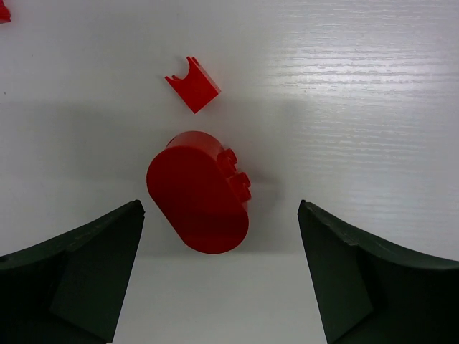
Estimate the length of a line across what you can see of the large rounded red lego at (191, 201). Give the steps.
True size ≈ 4.4 cm
Opposite edges: (167, 219), (236, 170)
Apparent size = √((236 − 167)² + (219 − 170)²) = 85 px
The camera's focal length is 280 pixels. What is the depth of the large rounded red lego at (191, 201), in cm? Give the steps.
Distance from the camera = focal length × true size / apparent size = 280 × 4.4 / 85 = 14.5 cm
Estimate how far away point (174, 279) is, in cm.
19.8
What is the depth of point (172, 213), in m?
0.145
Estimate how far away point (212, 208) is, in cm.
14.2
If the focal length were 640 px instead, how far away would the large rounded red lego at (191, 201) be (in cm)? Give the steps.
Distance from the camera = focal length × true size / apparent size = 640 × 4.4 / 85 = 33.1 cm
